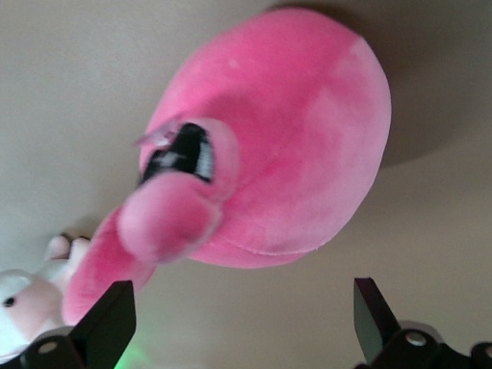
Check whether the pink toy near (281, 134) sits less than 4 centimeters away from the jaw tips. No.
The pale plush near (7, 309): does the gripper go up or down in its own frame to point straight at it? To aim directly at the pale plush near (7, 309), the end effector must shift, in its own frame, down.
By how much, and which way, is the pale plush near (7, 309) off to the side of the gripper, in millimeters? Measured sideways from the fingers, the position of the pale plush near (7, 309) is 309 millimeters left.
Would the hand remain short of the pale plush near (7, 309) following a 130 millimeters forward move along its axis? Yes.
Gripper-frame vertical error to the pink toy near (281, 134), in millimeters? The up/down move of the end effector in its own frame that lines it up with the pink toy near (281, 134) is 65 millimeters up.
